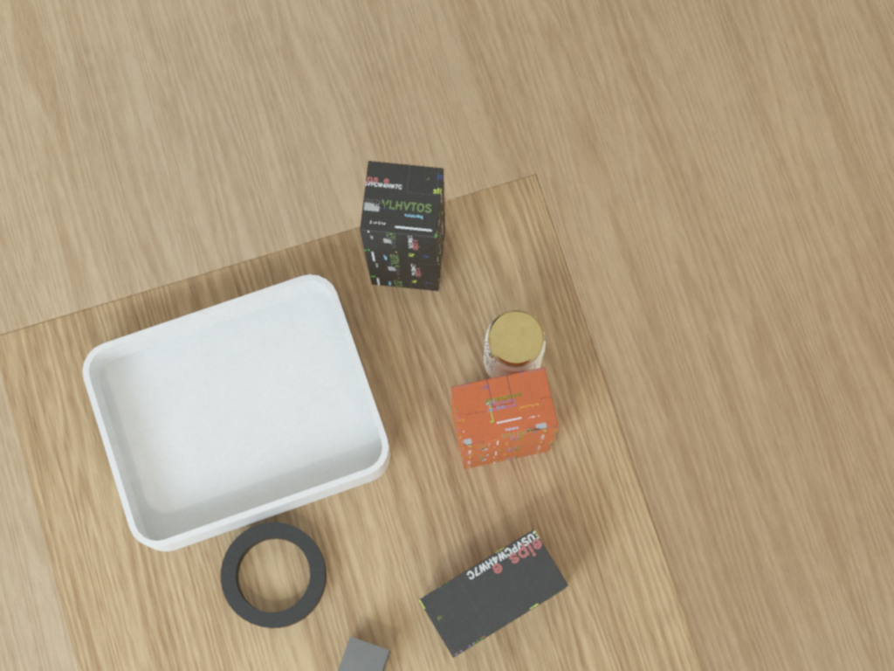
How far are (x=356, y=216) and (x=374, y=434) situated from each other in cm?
90.4

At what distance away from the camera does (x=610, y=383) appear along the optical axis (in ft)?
8.090

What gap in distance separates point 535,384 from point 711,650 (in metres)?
1.002

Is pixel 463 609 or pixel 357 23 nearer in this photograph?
pixel 463 609

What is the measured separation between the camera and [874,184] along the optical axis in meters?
2.531

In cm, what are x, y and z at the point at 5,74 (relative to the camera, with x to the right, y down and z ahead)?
(-71.6, -42.3, 258.1)

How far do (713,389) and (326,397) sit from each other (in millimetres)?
949

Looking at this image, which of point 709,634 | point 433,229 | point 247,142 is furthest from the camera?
point 247,142

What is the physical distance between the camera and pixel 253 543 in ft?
5.346

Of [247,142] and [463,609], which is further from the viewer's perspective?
[247,142]

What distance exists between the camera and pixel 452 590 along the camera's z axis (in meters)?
1.562

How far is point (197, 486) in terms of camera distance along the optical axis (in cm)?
166.3

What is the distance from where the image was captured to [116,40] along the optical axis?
2.592 meters

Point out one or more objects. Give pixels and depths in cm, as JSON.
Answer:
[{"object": "box", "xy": [493, 593], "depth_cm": 156.1}]

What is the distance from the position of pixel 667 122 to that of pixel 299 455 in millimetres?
1124

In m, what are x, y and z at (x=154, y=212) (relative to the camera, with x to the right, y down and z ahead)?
(-0.464, -0.195, 2.529)

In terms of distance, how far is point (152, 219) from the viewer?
2527 mm

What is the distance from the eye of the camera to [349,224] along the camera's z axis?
2.523 meters
